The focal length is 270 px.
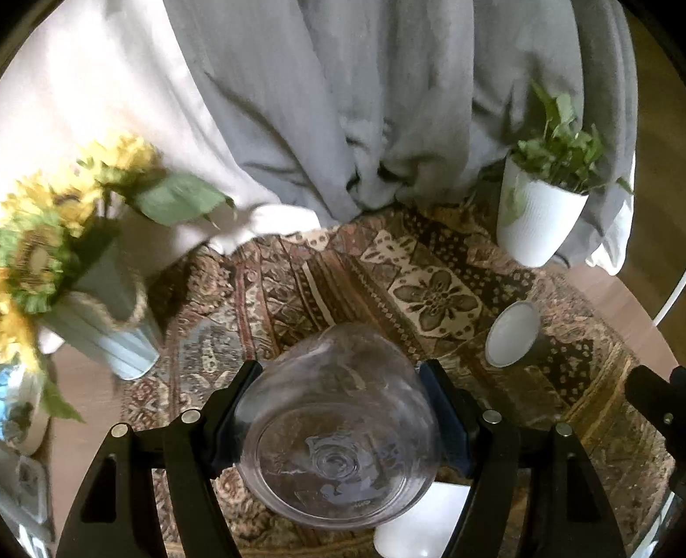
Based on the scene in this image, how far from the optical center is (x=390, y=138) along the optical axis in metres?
0.32

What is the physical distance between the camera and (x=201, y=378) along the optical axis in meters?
0.26

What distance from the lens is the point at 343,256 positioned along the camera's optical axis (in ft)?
1.30

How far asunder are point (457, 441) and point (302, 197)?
1.315ft

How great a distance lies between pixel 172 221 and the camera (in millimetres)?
219

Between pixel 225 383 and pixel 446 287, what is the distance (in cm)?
29.4

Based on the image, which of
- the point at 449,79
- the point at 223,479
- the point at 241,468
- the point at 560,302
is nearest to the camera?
the point at 241,468

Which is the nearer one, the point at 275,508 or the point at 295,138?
the point at 275,508

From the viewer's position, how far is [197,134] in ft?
0.83

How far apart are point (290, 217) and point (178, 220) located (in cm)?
19.4

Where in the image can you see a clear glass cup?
(339, 434)

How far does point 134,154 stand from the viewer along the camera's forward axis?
6.72 inches

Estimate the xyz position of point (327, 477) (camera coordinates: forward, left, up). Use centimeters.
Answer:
(7.0, 0.5, -6.4)

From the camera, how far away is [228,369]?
0.876 ft

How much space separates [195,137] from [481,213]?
453 millimetres

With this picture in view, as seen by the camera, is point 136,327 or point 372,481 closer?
point 372,481

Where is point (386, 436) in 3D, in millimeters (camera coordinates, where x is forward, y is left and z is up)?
(74, -14, -50)

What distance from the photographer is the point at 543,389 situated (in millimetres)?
217
